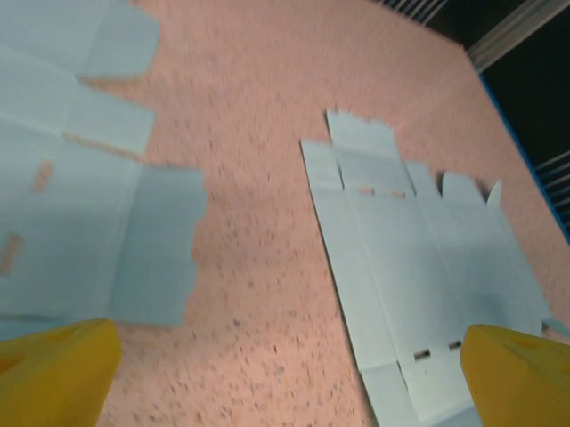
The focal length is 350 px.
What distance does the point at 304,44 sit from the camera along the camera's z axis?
0.38 m

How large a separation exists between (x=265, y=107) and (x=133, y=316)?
0.20 m

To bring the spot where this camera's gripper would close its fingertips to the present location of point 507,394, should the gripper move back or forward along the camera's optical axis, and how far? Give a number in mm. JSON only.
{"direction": "back", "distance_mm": 18}

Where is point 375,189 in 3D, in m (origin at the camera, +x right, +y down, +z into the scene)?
(0.087, -0.022, 0.332)

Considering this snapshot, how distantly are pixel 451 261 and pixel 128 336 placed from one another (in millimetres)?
302

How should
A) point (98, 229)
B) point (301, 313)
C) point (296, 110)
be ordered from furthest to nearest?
point (296, 110) > point (301, 313) > point (98, 229)

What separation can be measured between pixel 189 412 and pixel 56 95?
19.6 centimetres

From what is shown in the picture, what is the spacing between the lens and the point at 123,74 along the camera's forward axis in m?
0.24

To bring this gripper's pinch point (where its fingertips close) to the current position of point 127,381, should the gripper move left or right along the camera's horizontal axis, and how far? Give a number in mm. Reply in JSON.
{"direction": "left", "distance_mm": 77}

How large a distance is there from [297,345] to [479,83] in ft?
2.12

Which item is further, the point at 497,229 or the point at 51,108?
the point at 497,229

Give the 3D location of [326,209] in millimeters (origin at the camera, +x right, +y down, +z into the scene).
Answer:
(34, -3, 286)

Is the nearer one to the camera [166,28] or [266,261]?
[266,261]

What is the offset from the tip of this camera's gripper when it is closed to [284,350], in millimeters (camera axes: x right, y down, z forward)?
(-2, 51, 121)

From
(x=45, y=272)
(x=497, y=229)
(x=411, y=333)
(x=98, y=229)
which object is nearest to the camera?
(x=45, y=272)

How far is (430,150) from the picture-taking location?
42.6 centimetres

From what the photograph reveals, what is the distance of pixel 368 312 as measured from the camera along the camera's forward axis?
0.860 feet

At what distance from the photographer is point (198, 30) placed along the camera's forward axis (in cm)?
29.7

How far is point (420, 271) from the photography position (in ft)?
1.03

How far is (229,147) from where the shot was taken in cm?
26.0

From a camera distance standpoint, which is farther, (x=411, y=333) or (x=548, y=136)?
(x=548, y=136)

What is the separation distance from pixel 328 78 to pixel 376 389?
0.30 metres

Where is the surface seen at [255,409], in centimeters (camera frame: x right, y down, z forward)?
(-1.6, 10.9, 19.0)

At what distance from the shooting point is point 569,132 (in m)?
0.58

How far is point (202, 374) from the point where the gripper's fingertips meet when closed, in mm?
114

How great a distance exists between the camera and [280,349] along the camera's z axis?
0.700 ft

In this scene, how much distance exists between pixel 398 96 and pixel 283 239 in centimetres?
29.4
